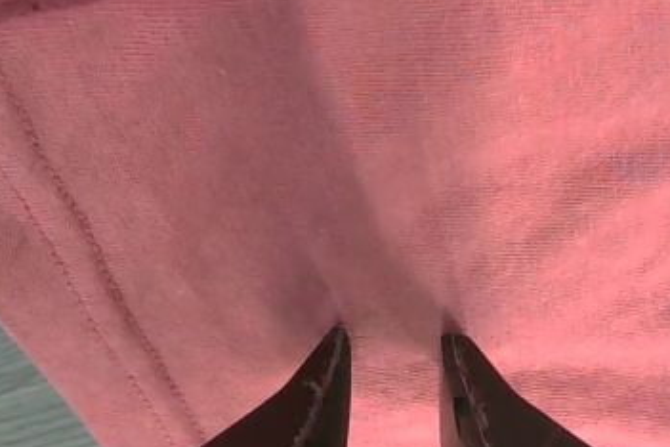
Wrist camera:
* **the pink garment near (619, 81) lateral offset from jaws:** right by 35 mm
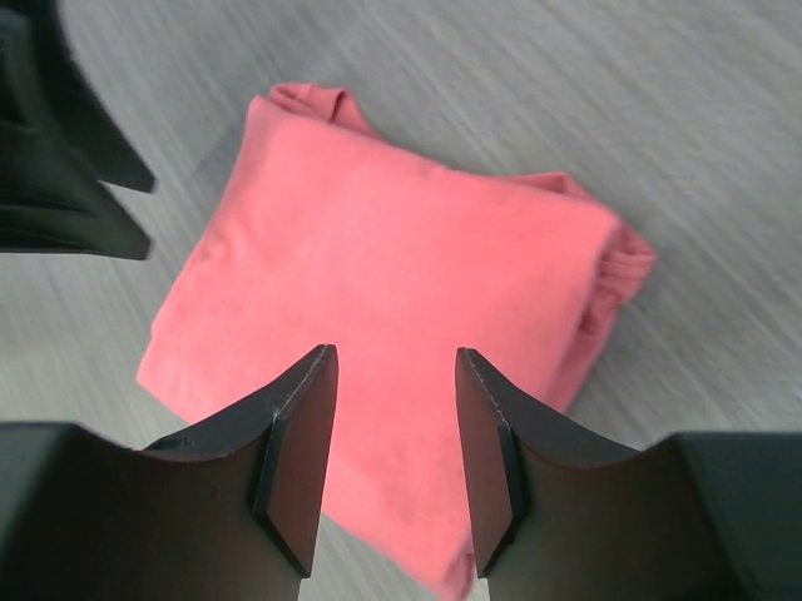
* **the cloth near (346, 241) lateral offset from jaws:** left by 28 mm
